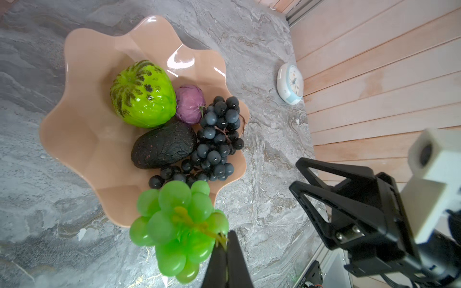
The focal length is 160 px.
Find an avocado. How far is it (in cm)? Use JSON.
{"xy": [163, 147], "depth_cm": 20.8}
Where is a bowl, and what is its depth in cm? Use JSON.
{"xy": [82, 62], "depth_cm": 16.7}
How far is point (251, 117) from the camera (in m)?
0.393
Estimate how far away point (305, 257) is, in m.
0.476
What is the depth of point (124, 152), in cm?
21.3
